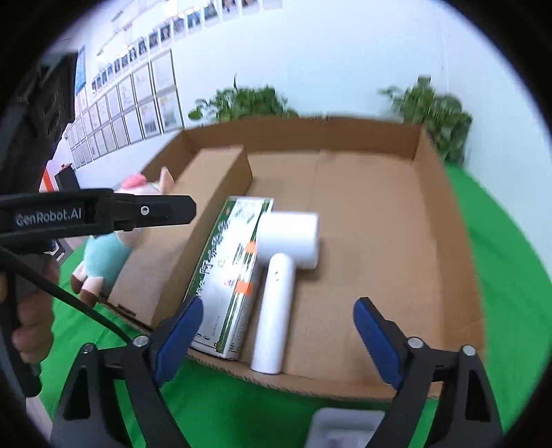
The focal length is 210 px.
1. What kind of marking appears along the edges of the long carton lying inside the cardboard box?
Small, multicoloured speckles
2. Which lies at a shorter distance from the camera: pixel (163, 209) or the carton at (227, 272)?
pixel (163, 209)
3. So how far is pixel (163, 209) from the carton at (227, 272)?
3.8 in
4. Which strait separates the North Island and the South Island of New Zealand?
Cook Strait
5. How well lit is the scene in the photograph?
The scene is brightly and fairly evenly lit, although the extreme corners are dark.
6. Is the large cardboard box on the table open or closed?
The large cardboard box is open, with its contents visible.
